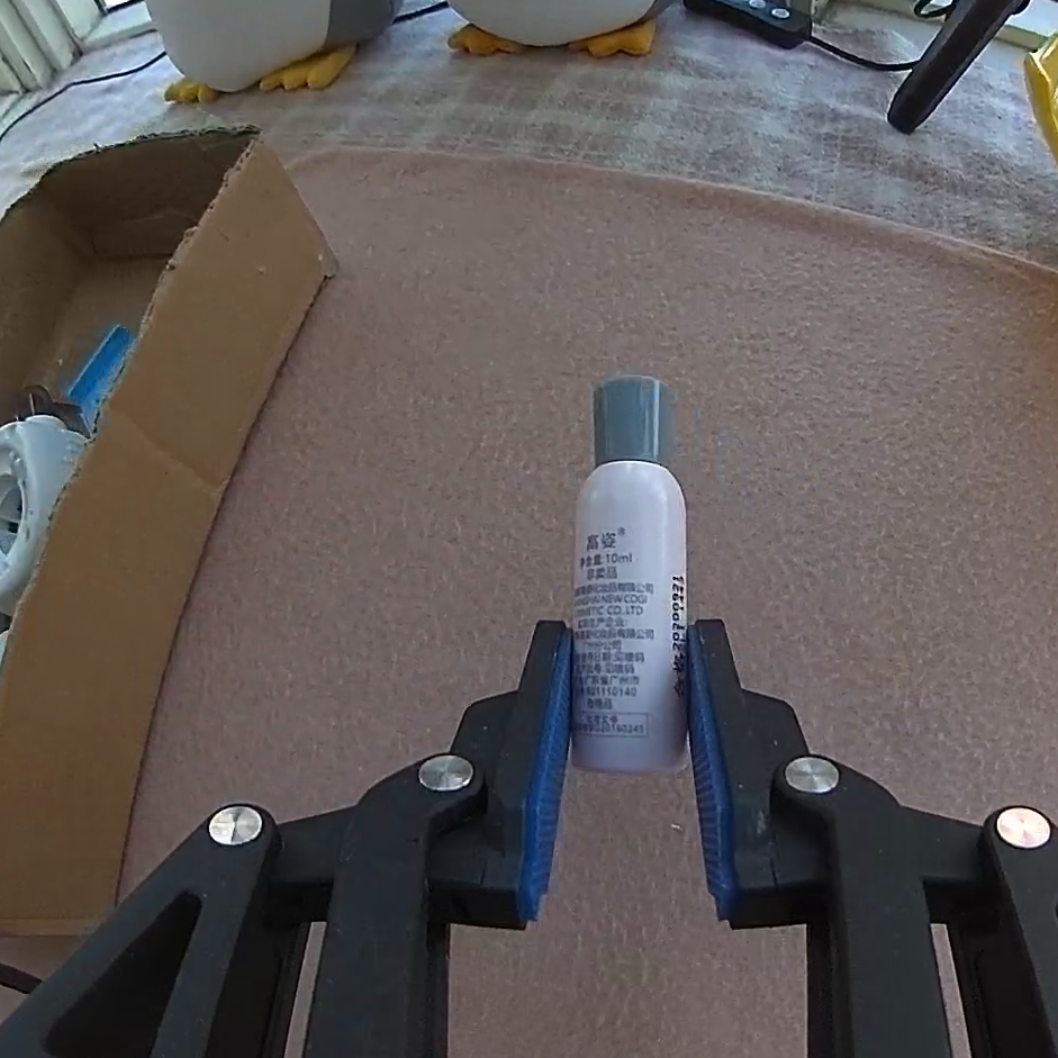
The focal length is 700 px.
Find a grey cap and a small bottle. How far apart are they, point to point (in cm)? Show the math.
Grey cap: at (633, 408), depth ≈ 12.8 cm
Small bottle: at (633, 511), depth ≈ 11.6 cm
Difference in the image plane ≈ 1.8 cm
Depth difference = 12.8 − 11.6 = 1.2 cm
Straight-line distance = √(difference in the image plane² + depth difference²) = √(1.8² + 1.2²) = 2.2 cm
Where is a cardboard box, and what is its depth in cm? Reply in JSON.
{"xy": [196, 241], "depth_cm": 15.7}
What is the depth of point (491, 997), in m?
0.127
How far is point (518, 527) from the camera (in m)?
0.181
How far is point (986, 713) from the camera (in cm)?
14.6
